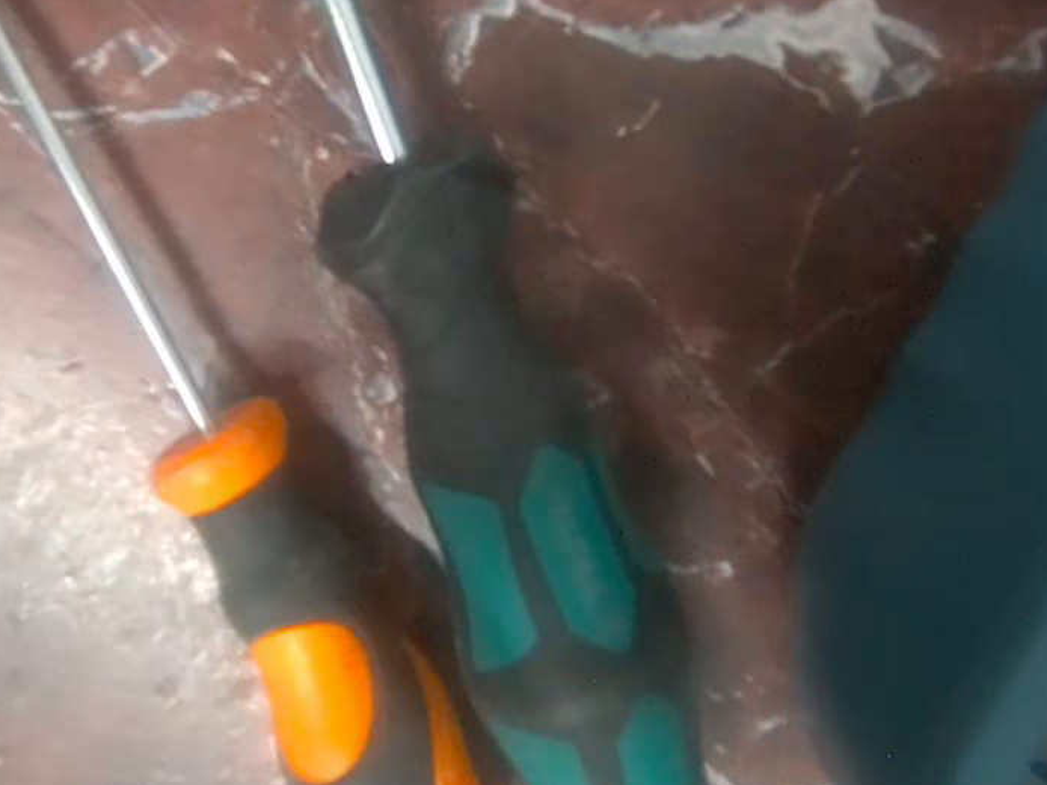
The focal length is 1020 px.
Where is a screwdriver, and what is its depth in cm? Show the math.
Location: (569, 622)
Opposite edges: (319, 219), (495, 159)
Apparent size = sqrt((495 - 319)^2 + (219 - 159)^2) = 186 px
Real size ≈ 2.3 cm
Distance = focal length * real size / apparent size = 1020 * 2.3 / 186 = 12.6 cm
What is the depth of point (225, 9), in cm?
14.1
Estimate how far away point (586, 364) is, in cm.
14.8
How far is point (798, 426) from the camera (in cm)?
14.8
